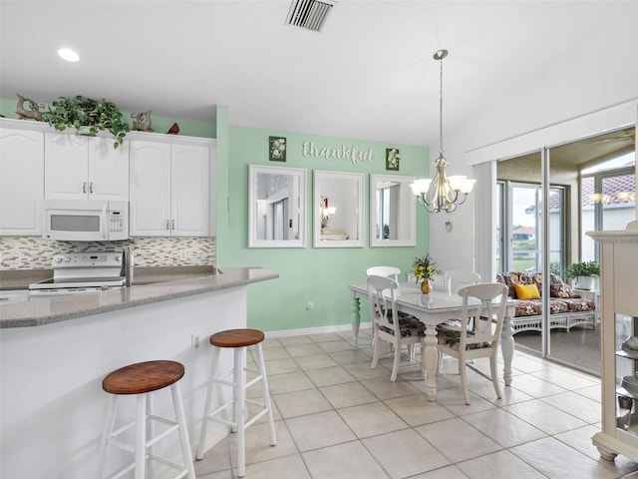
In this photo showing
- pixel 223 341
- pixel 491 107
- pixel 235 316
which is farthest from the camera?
pixel 491 107

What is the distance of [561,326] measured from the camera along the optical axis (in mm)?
4031

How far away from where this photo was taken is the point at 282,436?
231 centimetres

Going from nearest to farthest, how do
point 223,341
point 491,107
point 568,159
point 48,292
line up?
point 223,341 → point 48,292 → point 568,159 → point 491,107

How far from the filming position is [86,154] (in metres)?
3.49

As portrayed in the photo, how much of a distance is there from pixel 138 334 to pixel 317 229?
322 cm

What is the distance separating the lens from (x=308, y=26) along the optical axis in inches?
115

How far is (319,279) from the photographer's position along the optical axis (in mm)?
4805

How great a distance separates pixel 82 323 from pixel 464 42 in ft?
12.0

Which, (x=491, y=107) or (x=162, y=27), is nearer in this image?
(x=162, y=27)

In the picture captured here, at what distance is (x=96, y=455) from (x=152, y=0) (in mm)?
2874

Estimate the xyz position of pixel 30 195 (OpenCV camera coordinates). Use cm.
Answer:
(-274, -42, 332)

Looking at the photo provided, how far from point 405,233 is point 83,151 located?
13.6ft

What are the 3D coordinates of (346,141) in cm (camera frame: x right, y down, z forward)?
(39, -139, 495)

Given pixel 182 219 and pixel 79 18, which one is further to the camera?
pixel 182 219

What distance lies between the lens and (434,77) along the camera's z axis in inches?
149

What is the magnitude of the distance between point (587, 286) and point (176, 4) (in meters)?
4.65

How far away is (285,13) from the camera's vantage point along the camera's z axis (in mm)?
2762

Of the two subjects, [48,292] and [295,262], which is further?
[295,262]

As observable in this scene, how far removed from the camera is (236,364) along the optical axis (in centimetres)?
200

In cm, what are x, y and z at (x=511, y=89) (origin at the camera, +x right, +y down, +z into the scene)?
(220, -171, 400)

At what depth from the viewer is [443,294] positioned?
338 cm

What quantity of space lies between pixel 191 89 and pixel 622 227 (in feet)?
14.0
